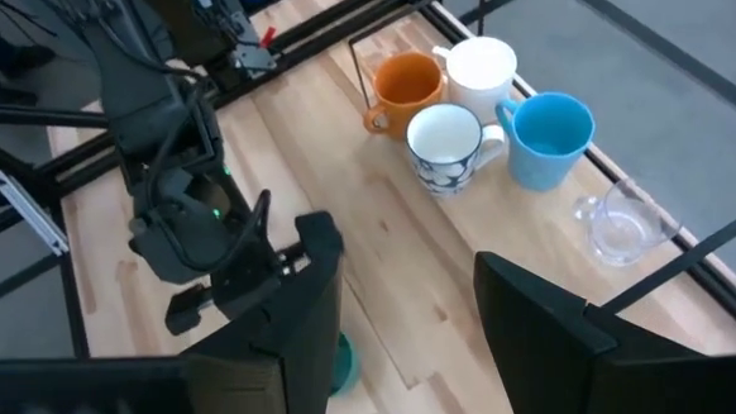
In this picture, how far from the camera is pixel <205, 239> (cm)? A rough figure will do. Reply in plain English. I'd say 31 cm.
Would pixel <484, 353> be more than 30 cm from the camera in this shot? Yes
Pixel <631, 41> vs pixel <398, 24>: is the first one nearer the camera? No
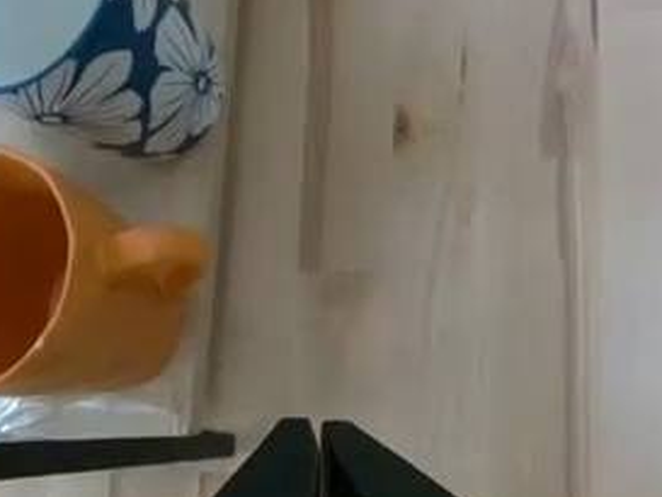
In this picture, how far from the camera is pixel <66, 301> (cm)? A rough figure will do. Reply in plain English. I'd say 24 cm.
Would pixel <202, 124> be more than 80 cm from the camera in this shot? No
Pixel <100, 32> vs pixel <394, 173>: is the first one nearer the camera? Yes
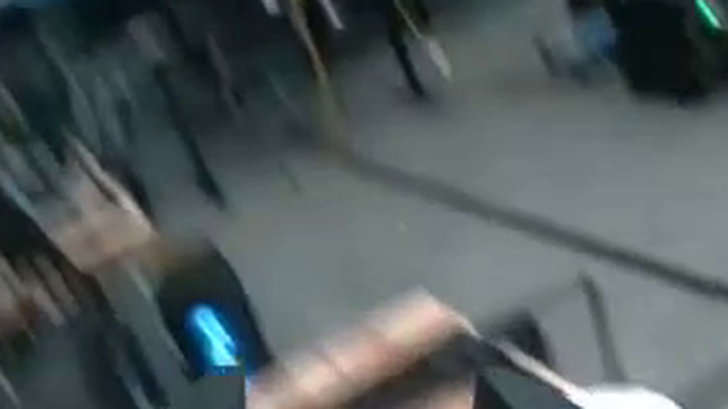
In this picture, how far from the camera is pixel <614, 315> (cm)? A rough figure will do. Reply in plain English. I'd say 237 cm.
Would pixel <573, 323> be more than 200 cm from the camera in this shot? Yes
Pixel <376, 305> vs pixel <238, 218>: is the first one nearer the camera? Yes
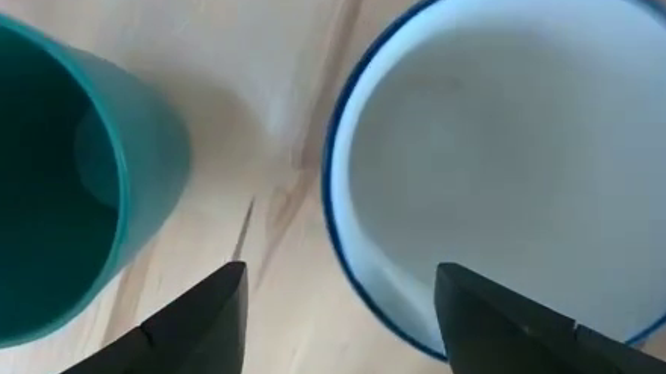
In this picture, how far from the camera is pixel <6, 215> (cm)? A rough figure will do. Reply in plain English. I'd say 16 cm.
Would pixel <179, 177> be more than 23 cm from the camera in this shot? No
Pixel <398, 214> vs pixel <332, 212>: is the first one nearer the camera? No
